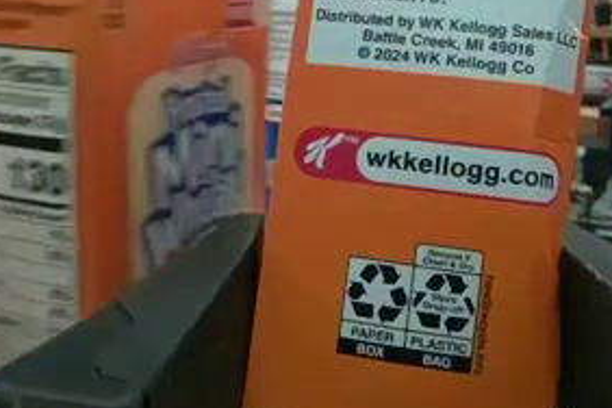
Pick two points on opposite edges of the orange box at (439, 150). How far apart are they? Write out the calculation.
Physical size: about 3.8 cm
Edge pixels: (281, 136), (573, 163)
Apparent size = sqrt((573 - 281)^2 + (163 - 136)^2) = 293 px
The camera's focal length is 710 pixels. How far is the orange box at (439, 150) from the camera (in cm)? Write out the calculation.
Depth = focal length * physical size / apparent size = 710 * 3.8 / 293 = 9.2 cm
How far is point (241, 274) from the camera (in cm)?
8.7
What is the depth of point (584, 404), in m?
0.084
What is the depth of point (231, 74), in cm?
15.6
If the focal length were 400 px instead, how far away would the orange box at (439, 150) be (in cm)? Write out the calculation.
Depth = focal length * physical size / apparent size = 400 * 3.8 / 293 = 5.2 cm
